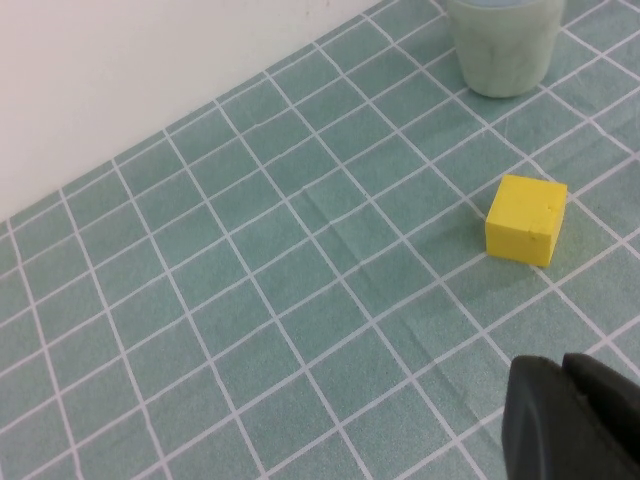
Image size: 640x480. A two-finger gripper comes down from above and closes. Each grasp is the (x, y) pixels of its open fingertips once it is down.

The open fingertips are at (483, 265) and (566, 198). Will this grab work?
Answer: Yes

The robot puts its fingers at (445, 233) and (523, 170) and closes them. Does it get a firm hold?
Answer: No

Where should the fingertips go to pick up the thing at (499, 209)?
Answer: [[478, 221], [577, 243]]

